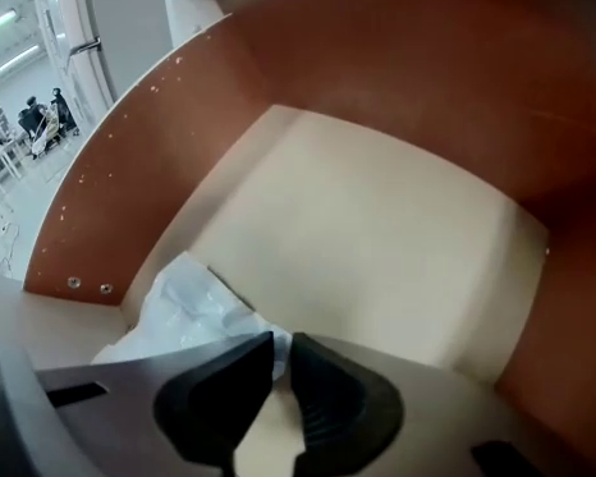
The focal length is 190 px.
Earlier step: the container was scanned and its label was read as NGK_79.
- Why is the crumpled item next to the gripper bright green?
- The crumpled item isn't green; it is white.
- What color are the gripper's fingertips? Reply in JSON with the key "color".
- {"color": "black"}
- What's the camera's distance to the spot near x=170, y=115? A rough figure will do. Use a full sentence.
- The distance between the lens and the spot near x=170, y=115 is 11 centimeters.
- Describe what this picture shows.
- A gripper with dark fingers reaches into a container with brown walls and a pale bottom, where a crumpled white item lies, and part of a bright room is visible beyond it.
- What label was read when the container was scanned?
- The label was read as NGK_79.
